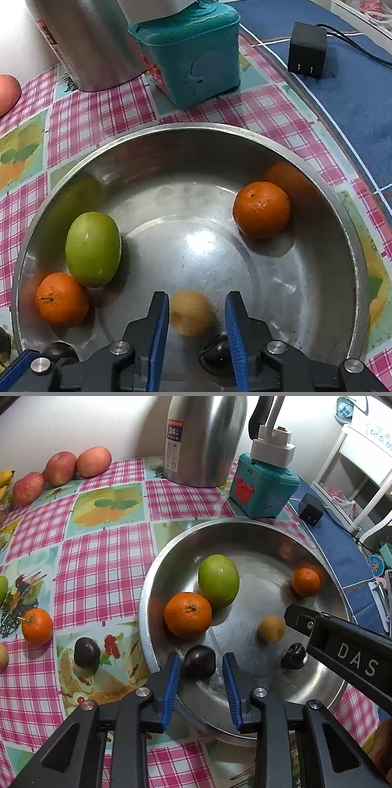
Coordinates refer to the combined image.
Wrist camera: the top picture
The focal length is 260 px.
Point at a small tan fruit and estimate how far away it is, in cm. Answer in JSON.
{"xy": [191, 312], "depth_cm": 16.2}
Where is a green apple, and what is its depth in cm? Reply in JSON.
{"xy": [92, 249], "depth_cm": 15.3}
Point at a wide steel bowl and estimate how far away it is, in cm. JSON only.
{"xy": [344, 230], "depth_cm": 13.1}
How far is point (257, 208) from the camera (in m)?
0.149
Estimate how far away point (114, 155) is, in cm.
18.2
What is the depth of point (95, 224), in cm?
15.9
